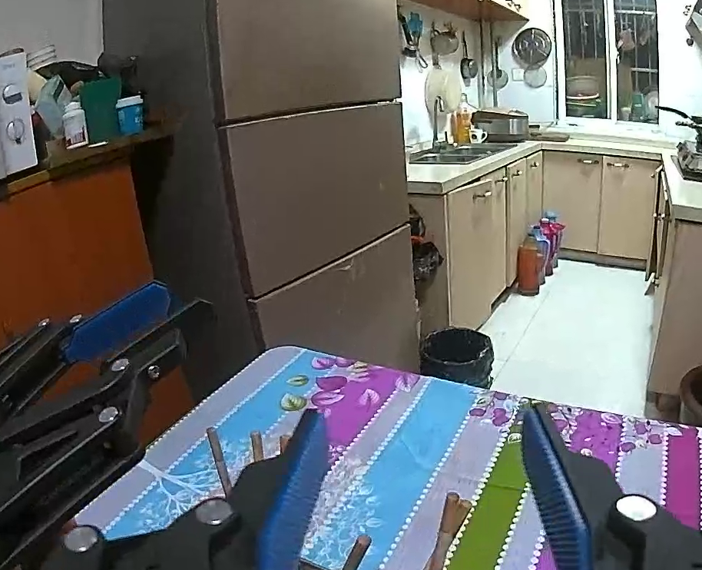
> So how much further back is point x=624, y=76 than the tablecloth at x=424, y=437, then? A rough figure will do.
2.1 m
